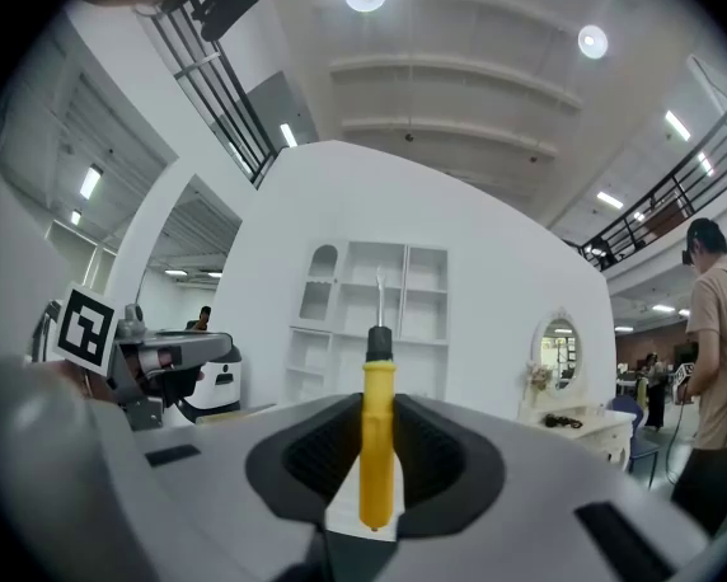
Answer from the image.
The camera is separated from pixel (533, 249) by 4 ft.
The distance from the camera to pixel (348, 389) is 4 ft.
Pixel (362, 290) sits 4 ft from the camera.
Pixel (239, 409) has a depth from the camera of 4 ft.
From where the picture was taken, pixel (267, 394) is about 4 ft away.
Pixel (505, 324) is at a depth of 4 ft.
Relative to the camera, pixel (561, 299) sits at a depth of 4 ft.
